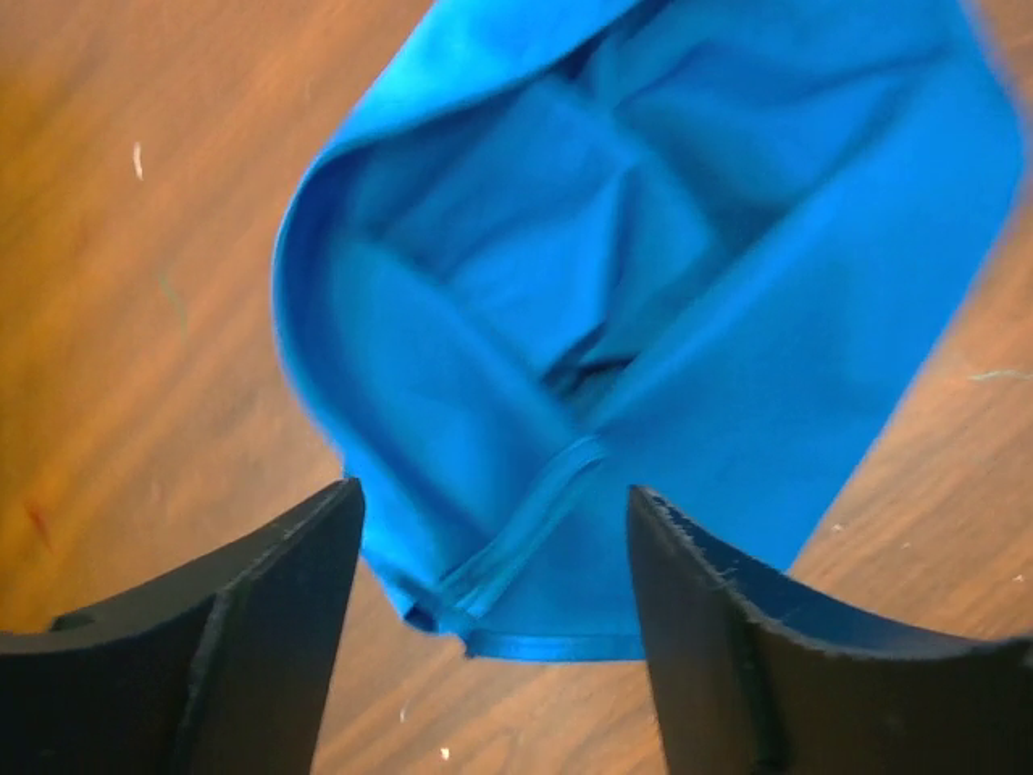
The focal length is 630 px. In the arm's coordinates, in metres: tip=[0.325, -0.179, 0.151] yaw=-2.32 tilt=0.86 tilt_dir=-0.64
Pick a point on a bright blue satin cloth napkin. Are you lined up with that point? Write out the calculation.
Bright blue satin cloth napkin: at (610, 246)
Spot straight below the gripper: (523, 468)
Offset right in the image ≈ 0.028 m
Offset up in the image ≈ 0.078 m
Image right, in the arm's axes = (cos(yaw), sin(yaw)) = (cos(-2.32), sin(-2.32)) = (-0.681, -0.732)
Image up, in the arm's axes = (-sin(yaw), cos(yaw)) = (0.732, -0.681)
Move = offset right × image right + offset up × image up = 0.028 × (-0.681, -0.732) + 0.078 × (0.732, -0.681) = (0.038, -0.074) m
New position = tip + move = (0.325, -0.179) + (0.038, -0.074) = (0.363, -0.253) m
Distance to move = √(0.038² + (-0.074)²) = 0.083 m
Lined up (within 0.02 m)? 0.083 ≥ 0.02, so no
